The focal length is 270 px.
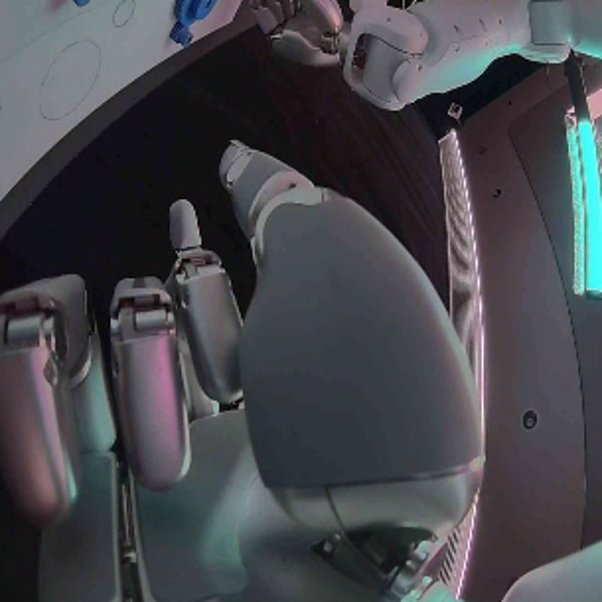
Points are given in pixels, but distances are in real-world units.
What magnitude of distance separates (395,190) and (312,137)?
26.15 inches

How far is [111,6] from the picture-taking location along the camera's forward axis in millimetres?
109

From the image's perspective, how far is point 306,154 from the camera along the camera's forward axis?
2.830ft

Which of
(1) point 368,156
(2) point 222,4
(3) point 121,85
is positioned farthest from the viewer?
(1) point 368,156

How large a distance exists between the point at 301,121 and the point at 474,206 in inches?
67.04

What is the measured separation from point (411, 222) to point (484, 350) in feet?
2.400

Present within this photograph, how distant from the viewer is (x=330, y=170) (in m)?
0.954

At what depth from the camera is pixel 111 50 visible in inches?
5.66

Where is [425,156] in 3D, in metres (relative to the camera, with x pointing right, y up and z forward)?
(1.090, 0.939, 2.011)

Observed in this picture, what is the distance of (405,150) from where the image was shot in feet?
5.472

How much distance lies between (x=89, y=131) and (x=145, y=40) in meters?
0.114

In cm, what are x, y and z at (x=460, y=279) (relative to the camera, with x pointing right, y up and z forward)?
(110.1, 8.7, 166.9)

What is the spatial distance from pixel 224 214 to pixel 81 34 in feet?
1.400

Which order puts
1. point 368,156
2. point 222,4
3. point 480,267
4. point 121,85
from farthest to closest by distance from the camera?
point 480,267, point 368,156, point 222,4, point 121,85

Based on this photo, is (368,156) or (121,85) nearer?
(121,85)

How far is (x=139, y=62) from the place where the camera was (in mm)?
195

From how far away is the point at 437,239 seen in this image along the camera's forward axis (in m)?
1.728

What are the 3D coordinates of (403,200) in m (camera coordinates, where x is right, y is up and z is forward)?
(0.596, 0.442, 1.423)

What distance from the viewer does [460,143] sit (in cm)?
230.4

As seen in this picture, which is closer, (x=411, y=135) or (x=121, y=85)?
(x=121, y=85)

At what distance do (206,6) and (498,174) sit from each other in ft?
7.867

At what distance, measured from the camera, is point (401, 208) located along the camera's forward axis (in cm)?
138.2

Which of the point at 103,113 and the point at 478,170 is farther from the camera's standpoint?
the point at 478,170
